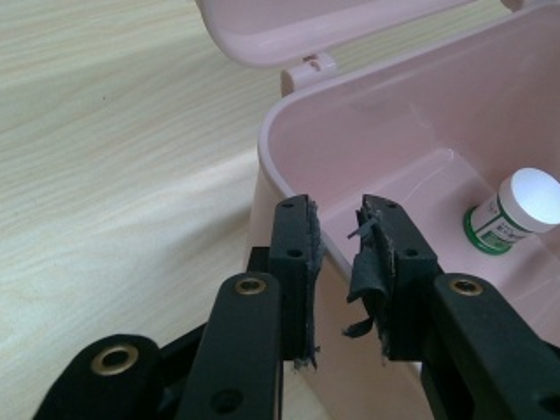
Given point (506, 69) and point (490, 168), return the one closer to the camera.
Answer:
Point (506, 69), by the look of it.
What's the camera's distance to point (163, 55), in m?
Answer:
Roughly 0.302 m.
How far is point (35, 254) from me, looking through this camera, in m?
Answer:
Depth: 0.215 m.
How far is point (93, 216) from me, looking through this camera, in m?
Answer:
Depth: 0.231 m.
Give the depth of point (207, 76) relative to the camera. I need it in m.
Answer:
I'd estimate 0.300 m.
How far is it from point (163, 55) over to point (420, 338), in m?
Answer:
Estimated: 0.295 m.
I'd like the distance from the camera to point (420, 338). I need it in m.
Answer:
0.077 m, roughly.
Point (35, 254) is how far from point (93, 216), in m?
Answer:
Close to 0.035 m.
